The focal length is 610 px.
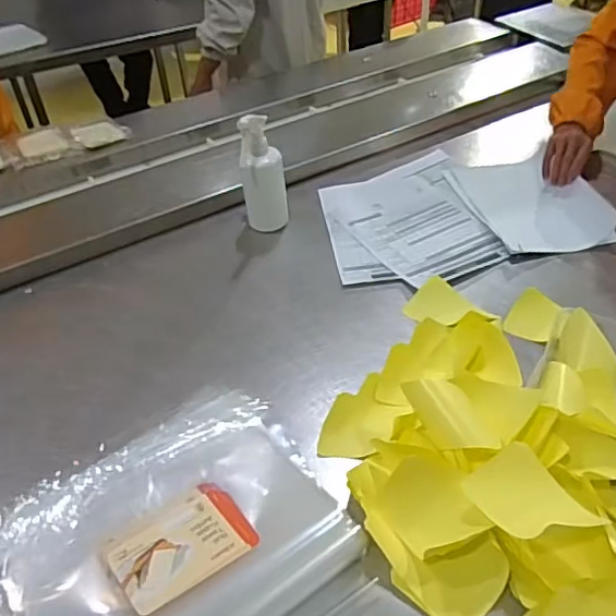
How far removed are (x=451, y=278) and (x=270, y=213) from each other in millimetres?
324

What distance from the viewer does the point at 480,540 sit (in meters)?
0.60

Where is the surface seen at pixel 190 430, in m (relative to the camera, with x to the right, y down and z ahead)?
(-0.143, 0.149, 0.743)

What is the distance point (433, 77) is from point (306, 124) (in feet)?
1.09

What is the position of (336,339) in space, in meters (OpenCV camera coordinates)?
(0.043, 0.048, 0.916)

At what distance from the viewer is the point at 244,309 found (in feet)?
3.10

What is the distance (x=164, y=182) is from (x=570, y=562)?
1.02 m

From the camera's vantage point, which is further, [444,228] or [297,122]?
[297,122]

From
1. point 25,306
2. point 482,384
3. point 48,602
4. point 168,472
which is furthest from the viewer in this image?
point 25,306

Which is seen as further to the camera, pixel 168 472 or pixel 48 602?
pixel 168 472

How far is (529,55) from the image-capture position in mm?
1503

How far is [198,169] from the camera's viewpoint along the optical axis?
1297 mm

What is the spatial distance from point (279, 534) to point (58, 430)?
36.6 centimetres

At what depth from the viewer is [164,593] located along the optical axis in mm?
579

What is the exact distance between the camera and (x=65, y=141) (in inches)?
48.02

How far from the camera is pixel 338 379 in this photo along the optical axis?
857 mm

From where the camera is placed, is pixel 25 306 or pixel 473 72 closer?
pixel 25 306

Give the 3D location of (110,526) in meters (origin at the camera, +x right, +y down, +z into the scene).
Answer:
(-0.208, 0.231, 0.643)

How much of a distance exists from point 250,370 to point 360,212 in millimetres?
406

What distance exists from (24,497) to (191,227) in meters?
0.61

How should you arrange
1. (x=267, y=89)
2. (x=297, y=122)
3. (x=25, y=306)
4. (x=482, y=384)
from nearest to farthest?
(x=482, y=384)
(x=25, y=306)
(x=297, y=122)
(x=267, y=89)

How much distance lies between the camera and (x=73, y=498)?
0.67 m

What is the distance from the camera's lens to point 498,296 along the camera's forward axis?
96.0 cm
